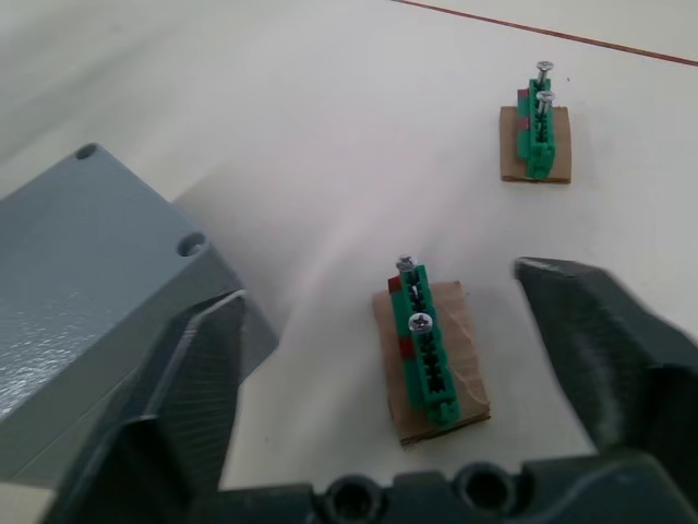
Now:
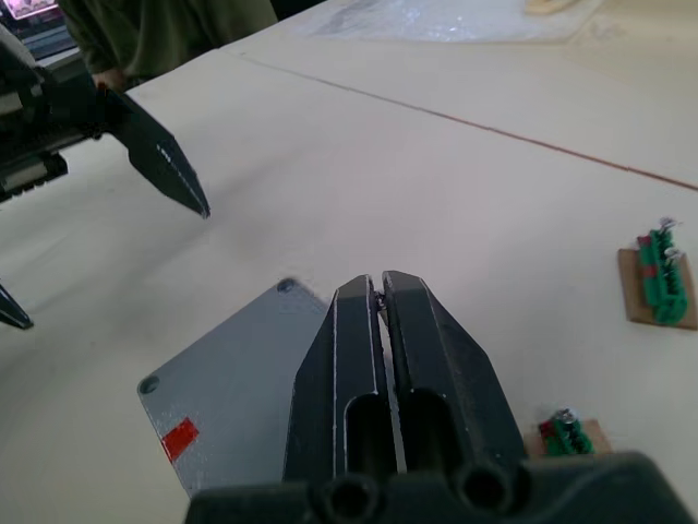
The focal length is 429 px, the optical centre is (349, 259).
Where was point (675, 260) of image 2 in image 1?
[548, 104]
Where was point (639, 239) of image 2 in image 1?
[519, 92]
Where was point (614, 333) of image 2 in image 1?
[485, 193]
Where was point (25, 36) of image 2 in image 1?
out of view
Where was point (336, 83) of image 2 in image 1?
out of view
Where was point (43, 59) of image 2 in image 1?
out of view
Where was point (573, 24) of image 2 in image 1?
out of view
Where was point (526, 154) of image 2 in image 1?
[419, 19]
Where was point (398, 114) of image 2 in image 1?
out of view
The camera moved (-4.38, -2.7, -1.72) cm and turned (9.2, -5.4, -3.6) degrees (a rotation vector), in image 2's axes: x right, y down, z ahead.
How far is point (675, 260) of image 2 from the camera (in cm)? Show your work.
Match in image 1: (548, 104)
Lens distortion: small
Without the rotation = (548, 104) rotated by (-9.2, 5.4, 3.6) degrees = (597, 186)
Parallax in x = 597 - 675 = -78 px
Pixels from centre = 597 - 349 = 248 px
Depth = (focal length * move right - pixels from centre * move ahead) / parallax = (429 * (-4.38) - 248 * (-1.72)) / (-78) = (-1879.02 - (-426.56)) / (-78) = -1452.46 / (-78) = 18.6 cm
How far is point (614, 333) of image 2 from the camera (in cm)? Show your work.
Match in image 1: (485, 193)
Lens distortion: small
Without the rotation = (485, 193) rotated by (-9.2, 5.4, 3.6) degrees = (531, 271)
Parallax in x = 531 - 614 = -83 px
Pixels from centre = 531 - 349 = 182 px
Depth = (focal length * move right - pixels from centre * move ahead) / parallax = (429 * (-4.38) - 182 * (-1.72)) / (-83) = (-1879.02 - (-313.04)) / (-83) = -1565.98 / (-83) = 18.9 cm
